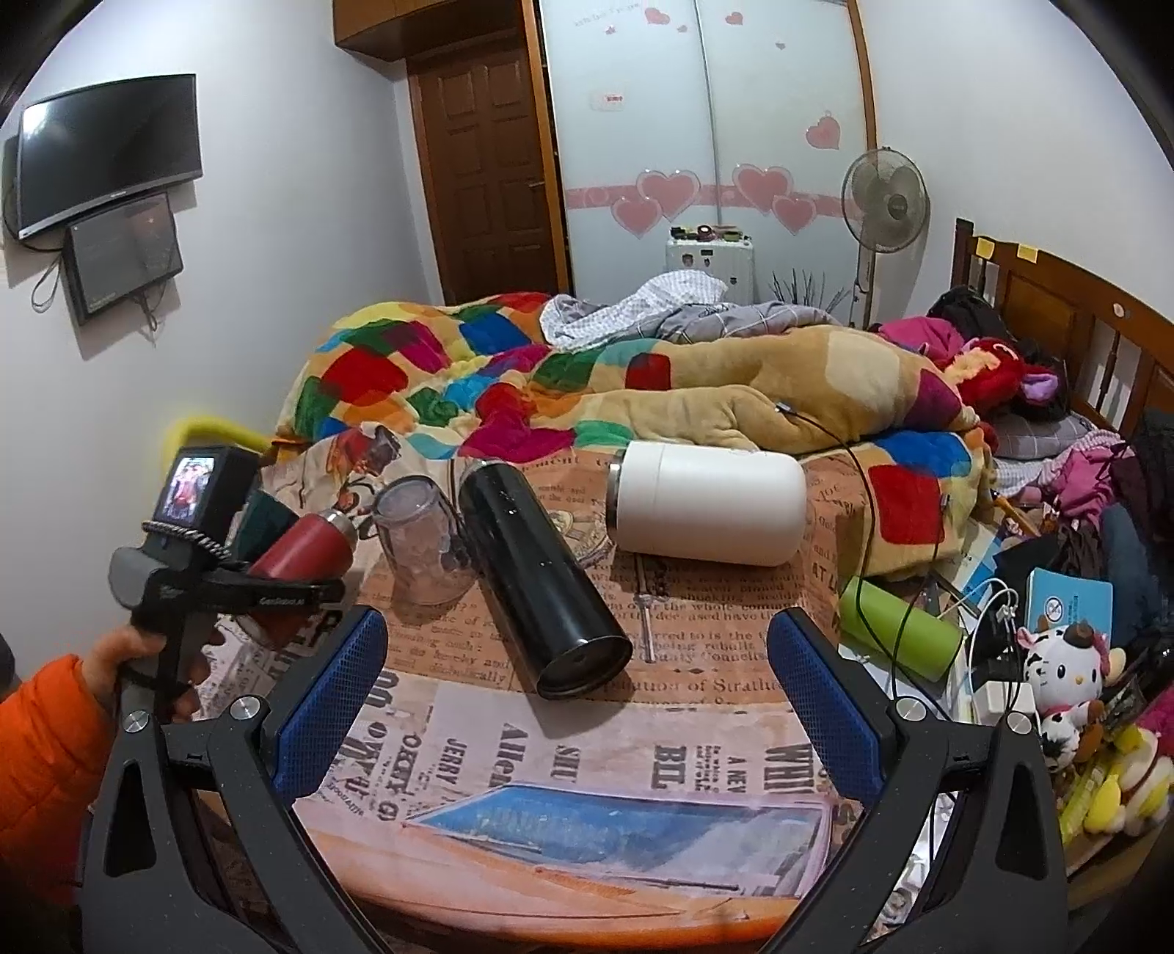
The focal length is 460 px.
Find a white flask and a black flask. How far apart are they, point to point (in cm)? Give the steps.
White flask: pixel (705, 503), depth ≈ 29.2 cm
Black flask: pixel (544, 580), depth ≈ 27.0 cm
Gap across the image ≈ 11.5 cm
Depth gap = 29.2 - 27.0 = 2.2 cm
Straight-line distance = √(gap across the image² + depth gap²) = √(11.5² + 2.2²) = 11.7 cm
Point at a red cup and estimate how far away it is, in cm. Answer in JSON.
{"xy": [301, 551], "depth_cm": 30.1}
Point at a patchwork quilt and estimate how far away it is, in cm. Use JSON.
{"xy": [456, 382], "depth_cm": 89.5}
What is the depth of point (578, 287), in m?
2.055
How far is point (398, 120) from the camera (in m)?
2.016
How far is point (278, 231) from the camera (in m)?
1.350
